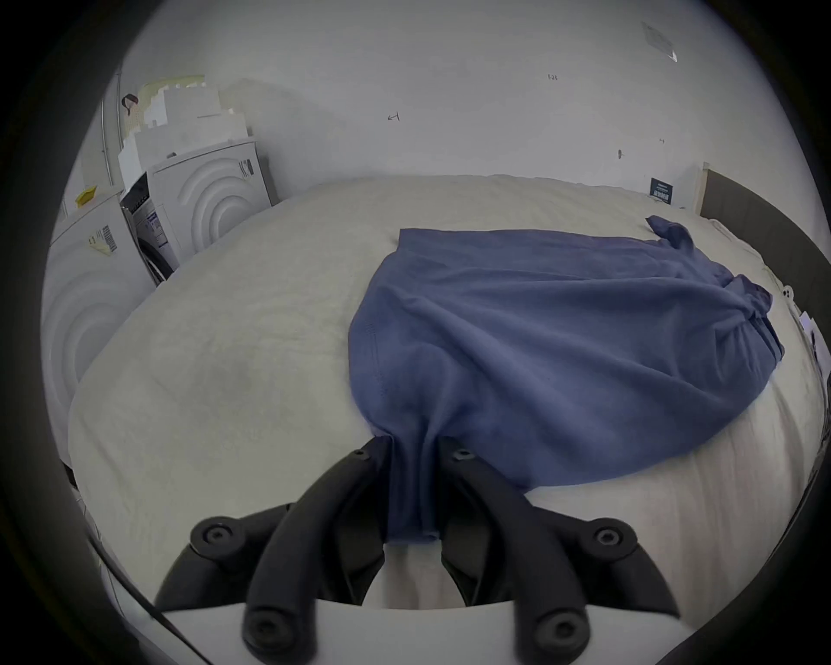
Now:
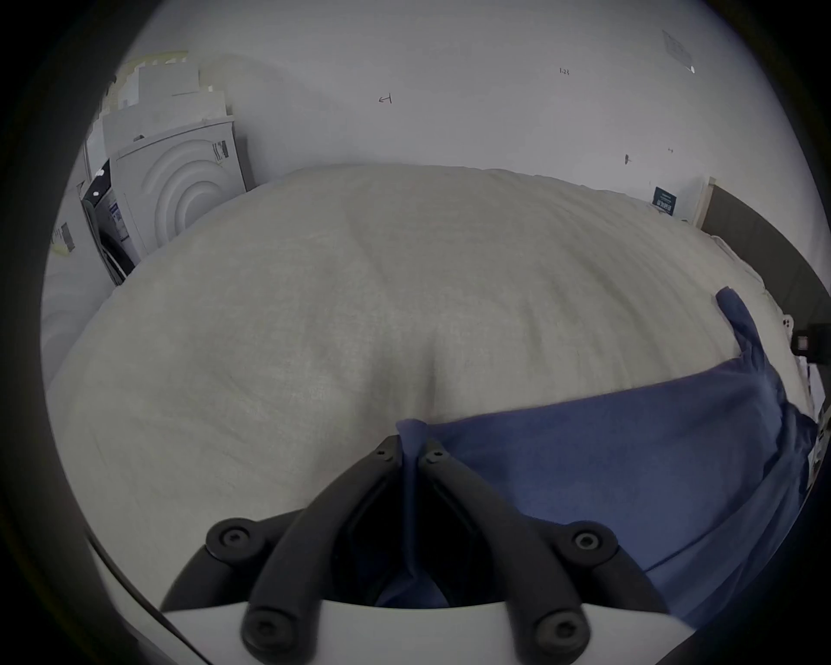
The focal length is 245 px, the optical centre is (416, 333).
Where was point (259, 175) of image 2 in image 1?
[282, 190]
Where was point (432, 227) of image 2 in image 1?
[440, 222]
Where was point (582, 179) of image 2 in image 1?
[580, 177]
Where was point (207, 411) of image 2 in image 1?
[285, 334]
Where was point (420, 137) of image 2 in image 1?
[428, 150]
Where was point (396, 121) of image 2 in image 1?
[405, 137]
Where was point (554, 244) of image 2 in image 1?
[535, 229]
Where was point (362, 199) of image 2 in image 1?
[384, 206]
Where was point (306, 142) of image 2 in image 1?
[325, 159]
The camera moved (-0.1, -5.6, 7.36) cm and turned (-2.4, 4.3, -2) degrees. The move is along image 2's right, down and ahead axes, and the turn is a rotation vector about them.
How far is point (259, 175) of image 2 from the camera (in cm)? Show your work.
Match in image 1: (282, 190)
Lens distortion: too large to triangulate
Depth ≈ 79.4 cm
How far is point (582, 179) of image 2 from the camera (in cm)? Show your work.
Match in image 1: (580, 177)
Lens distortion: too large to triangulate
Depth ≈ 69.9 cm
